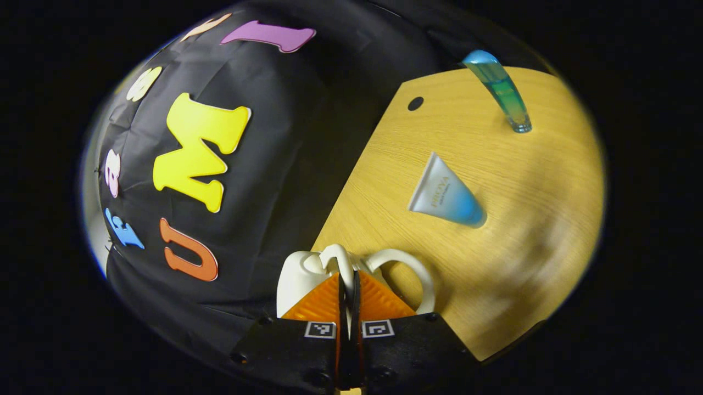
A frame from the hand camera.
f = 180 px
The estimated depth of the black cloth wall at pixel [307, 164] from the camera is 445 mm.
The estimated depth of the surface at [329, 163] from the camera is 462 mm.
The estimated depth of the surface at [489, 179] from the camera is 187 mm.
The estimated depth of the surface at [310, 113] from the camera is 387 mm.
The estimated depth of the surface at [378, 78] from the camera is 389 mm.
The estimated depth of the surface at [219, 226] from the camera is 424 mm.
